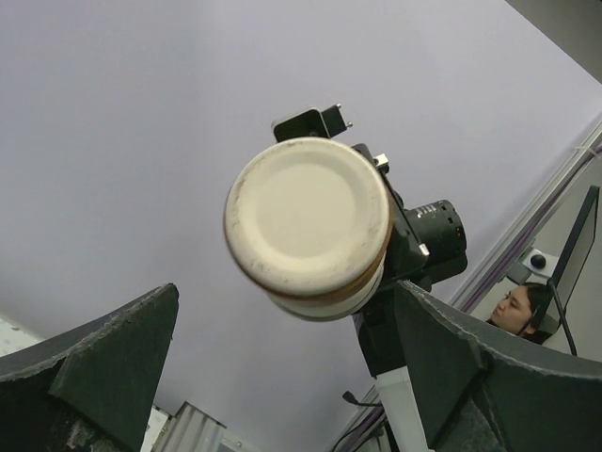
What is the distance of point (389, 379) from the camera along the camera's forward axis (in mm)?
353

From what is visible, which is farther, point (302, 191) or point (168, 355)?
point (168, 355)

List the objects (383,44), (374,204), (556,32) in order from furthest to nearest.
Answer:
(556,32) → (383,44) → (374,204)

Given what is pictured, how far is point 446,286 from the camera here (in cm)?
66.7

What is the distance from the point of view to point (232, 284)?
2.244 ft

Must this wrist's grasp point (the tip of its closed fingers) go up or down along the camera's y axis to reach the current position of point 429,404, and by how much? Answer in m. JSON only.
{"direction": "down", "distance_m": 0.029}

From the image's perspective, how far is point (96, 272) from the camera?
0.687 meters

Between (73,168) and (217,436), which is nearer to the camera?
(73,168)

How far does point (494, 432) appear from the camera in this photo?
0.074 metres

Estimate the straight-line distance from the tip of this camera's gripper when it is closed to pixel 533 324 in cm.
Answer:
48.1

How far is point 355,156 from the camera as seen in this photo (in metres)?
0.139

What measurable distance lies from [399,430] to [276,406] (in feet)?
1.387

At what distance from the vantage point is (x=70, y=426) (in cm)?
7.8

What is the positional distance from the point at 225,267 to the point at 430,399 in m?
0.599

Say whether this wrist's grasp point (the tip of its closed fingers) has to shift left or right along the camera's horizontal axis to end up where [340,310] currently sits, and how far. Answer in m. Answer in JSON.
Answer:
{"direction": "right", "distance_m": 0.024}

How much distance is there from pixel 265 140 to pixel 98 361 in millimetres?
566

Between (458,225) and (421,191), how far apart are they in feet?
1.017

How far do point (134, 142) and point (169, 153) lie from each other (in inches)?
2.58

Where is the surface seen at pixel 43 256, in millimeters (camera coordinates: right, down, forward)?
(-495, 52, 682)

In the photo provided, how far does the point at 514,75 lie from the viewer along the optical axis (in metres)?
0.585

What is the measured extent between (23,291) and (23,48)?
435mm

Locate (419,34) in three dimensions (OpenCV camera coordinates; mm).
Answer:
(178, -308, 576)

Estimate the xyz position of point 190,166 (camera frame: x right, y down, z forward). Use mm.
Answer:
(-204, -110, 641)

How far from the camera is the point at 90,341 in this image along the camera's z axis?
0.088 m

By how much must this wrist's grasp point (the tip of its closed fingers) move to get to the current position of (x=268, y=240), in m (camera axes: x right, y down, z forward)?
(-0.006, -0.020, -0.010)

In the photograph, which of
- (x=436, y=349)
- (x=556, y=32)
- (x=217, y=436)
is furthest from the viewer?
(x=556, y=32)
